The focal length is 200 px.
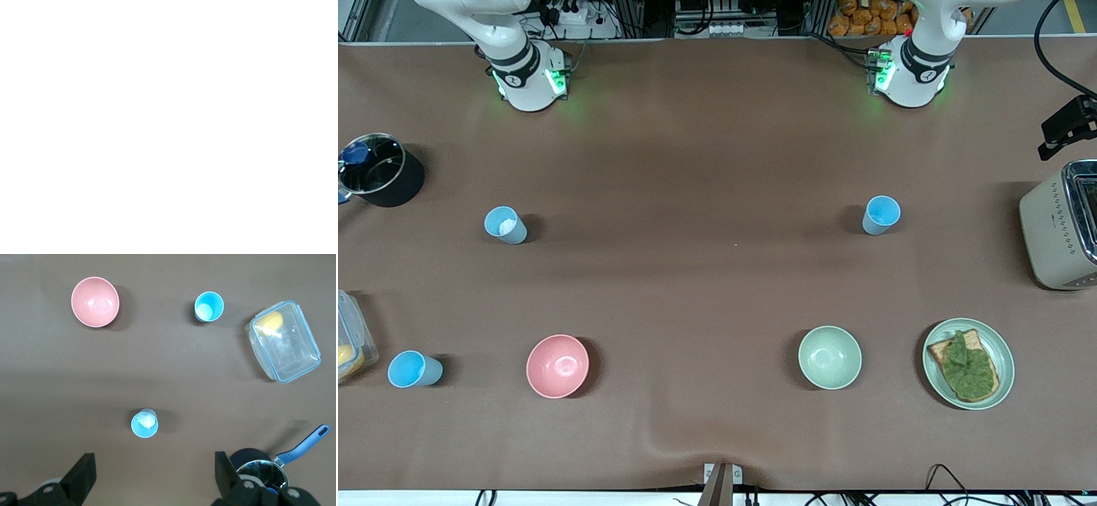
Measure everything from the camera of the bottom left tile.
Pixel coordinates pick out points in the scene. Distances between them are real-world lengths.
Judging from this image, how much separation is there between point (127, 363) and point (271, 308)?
0.436 m

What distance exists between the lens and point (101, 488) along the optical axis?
0.691 metres

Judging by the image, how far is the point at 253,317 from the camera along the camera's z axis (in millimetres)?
609

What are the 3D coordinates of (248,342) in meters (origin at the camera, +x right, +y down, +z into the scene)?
(0.243, -0.116, 0.619)

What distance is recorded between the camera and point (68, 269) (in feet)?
1.962

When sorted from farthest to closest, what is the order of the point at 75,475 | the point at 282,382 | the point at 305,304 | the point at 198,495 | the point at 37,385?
1. the point at 198,495
2. the point at 37,385
3. the point at 305,304
4. the point at 282,382
5. the point at 75,475

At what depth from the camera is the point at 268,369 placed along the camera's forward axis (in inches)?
22.43

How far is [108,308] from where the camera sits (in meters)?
0.597

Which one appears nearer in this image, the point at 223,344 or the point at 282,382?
the point at 282,382

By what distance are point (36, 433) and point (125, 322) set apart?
47.0cm

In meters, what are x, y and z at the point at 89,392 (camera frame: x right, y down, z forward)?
(-0.254, 0.037, 0.646)

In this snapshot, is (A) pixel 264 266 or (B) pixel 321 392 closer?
(A) pixel 264 266

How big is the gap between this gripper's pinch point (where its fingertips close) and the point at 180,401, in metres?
0.485

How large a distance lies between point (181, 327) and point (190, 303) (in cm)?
7.8

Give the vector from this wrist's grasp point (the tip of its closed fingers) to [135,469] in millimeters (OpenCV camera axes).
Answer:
(-102, 240, 517)

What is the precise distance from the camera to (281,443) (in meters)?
0.660

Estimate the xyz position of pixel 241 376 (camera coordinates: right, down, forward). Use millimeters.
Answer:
(225, -13, 633)

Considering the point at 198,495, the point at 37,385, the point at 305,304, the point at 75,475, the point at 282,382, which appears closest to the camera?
the point at 75,475

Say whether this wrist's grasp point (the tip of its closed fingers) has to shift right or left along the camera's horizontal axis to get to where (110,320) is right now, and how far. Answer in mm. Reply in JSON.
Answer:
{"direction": "left", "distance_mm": 155}

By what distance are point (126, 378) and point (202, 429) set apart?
0.958ft

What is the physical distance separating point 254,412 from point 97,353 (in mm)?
530

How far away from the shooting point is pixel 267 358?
55.1 cm

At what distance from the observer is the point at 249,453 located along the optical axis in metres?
0.629

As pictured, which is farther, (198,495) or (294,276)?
(198,495)

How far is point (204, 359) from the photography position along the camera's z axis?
24.72 inches

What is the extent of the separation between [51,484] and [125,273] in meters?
0.620

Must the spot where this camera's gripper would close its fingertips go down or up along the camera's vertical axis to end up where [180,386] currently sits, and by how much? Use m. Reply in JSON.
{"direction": "up", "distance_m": 0.043}
